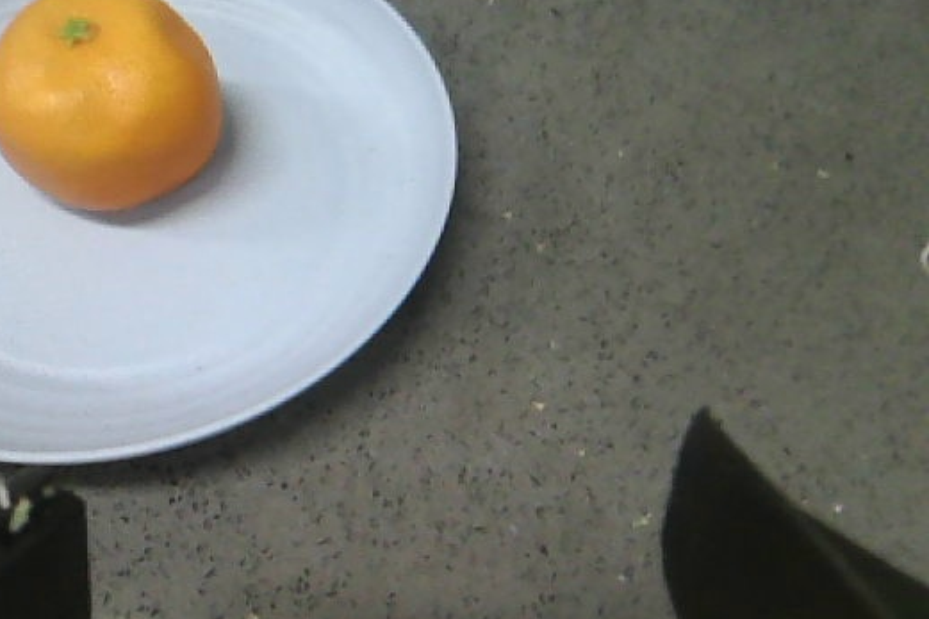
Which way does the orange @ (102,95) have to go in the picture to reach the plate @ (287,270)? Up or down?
down
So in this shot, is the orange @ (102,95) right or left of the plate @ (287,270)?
left
